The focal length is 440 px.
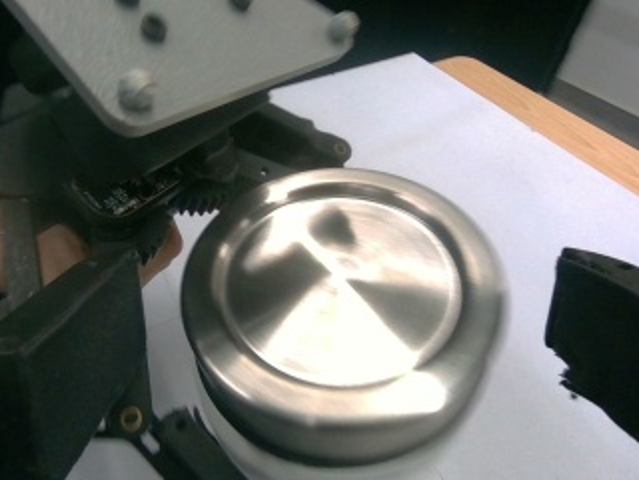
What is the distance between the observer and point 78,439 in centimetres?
7.1

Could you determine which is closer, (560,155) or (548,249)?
(548,249)

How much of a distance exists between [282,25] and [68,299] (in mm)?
61

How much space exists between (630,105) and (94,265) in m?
1.880

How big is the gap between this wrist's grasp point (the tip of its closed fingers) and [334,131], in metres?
0.347

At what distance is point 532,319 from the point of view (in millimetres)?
302

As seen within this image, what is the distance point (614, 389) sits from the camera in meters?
0.086

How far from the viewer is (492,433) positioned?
0.248m

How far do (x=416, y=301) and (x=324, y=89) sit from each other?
0.436 m

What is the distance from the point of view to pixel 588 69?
1594mm

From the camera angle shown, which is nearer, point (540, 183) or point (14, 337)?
point (14, 337)

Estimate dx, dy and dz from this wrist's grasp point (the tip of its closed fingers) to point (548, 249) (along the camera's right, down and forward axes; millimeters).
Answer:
(175, 1, 235)

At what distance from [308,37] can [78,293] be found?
63 millimetres

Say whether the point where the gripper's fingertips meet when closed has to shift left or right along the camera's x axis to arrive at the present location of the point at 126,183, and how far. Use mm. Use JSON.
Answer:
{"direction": "left", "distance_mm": 49}

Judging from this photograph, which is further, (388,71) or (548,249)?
(388,71)

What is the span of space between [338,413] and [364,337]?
0.016m

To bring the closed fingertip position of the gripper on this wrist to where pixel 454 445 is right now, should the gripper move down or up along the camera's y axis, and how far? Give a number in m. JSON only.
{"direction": "down", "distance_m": 0.107}

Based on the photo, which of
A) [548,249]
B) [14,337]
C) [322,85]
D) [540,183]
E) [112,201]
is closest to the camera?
[14,337]

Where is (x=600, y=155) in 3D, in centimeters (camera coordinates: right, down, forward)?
(29.3, -8.9, 46.1)

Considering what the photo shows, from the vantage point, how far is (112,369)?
0.083m

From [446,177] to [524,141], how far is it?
111 mm

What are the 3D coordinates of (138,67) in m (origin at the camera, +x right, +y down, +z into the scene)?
(-0.026, -0.025, 0.062)

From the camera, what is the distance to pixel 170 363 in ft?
0.885

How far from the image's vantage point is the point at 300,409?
81mm

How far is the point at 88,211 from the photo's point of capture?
9.4 cm

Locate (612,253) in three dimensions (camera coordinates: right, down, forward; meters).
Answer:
(0.231, 0.010, 0.348)

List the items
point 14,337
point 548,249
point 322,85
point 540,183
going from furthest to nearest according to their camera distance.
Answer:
point 322,85, point 540,183, point 548,249, point 14,337
